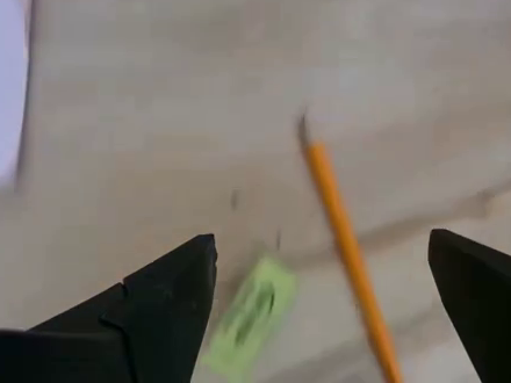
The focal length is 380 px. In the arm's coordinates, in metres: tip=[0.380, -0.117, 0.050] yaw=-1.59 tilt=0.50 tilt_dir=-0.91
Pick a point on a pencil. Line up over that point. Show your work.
Pencil: at (350, 250)
Going straight down, the gripper lands at: (258, 217)
Offset right in the image ≈ 0.043 m
Offset up in the image ≈ -0.017 m
Image right, in the arm's axes = (cos(yaw), sin(yaw)) = (cos(-1.59), sin(-1.59)) = (-0.019, -1.000)
Image up, in the arm's axes = (-sin(yaw), cos(yaw)) = (1.000, -0.019)
Move = offset right × image right + offset up × image up = 0.043 × (-0.019, -1.000) + (-0.017) × (1.000, -0.019) = (-0.018, -0.043) m
New position = tip + move = (0.380, -0.117) + (-0.018, -0.043) = (0.362, -0.160) m
Distance to move = √((-0.018)² + (-0.043)²) = 0.047 m
Lined up before the move (within 0.02 m)? 0.047 ≥ 0.02, so no
